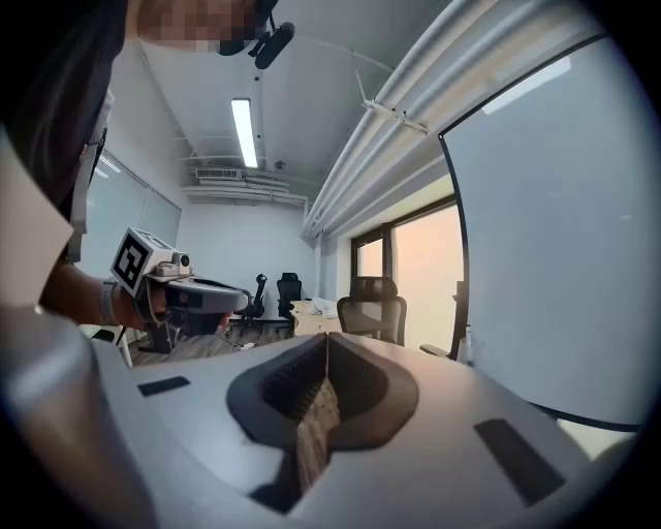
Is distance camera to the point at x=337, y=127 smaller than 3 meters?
Yes.

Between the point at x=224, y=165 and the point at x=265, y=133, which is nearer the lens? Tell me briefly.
I'd say the point at x=265, y=133.

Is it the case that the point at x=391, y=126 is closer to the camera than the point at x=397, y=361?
No.

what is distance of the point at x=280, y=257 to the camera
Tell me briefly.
Its depth is about 3.23 meters.

